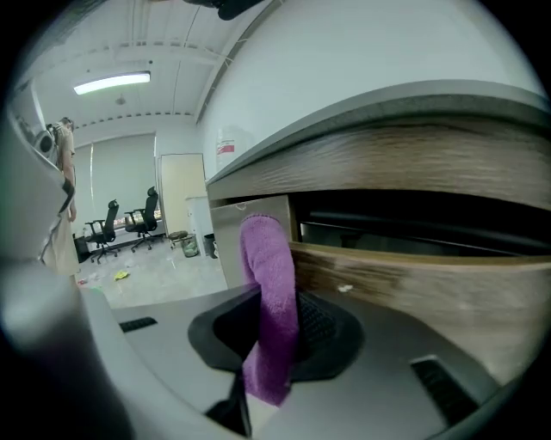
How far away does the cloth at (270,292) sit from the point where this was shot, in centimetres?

8.7 centimetres

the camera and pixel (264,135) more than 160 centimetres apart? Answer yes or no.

no

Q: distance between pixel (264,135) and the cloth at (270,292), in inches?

41.8 inches

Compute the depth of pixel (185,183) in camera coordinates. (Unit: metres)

2.436 metres

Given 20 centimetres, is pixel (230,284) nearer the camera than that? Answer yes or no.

no

